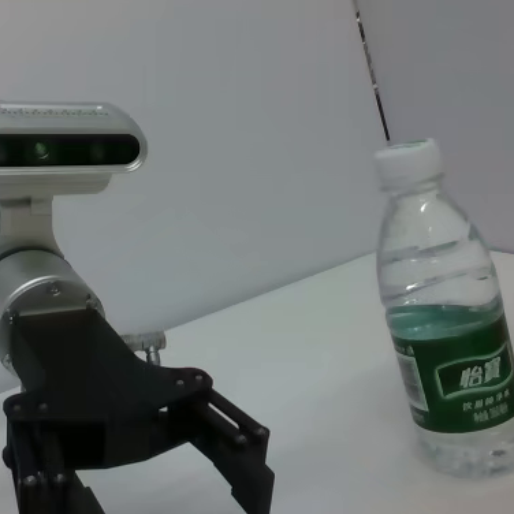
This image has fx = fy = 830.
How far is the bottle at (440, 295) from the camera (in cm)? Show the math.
Actual size ≈ 18.1 cm
Opposite edges: (407, 144), (480, 475)
Size in pixels = √((480 − 407)² + (475 − 144)²) = 339 px
Depth = focal length × actual size ÷ size in pixels = 830 × 18.1 ÷ 339 = 44.3 cm
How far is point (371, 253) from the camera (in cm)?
97.3
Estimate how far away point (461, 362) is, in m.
0.431
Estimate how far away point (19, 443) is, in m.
0.335
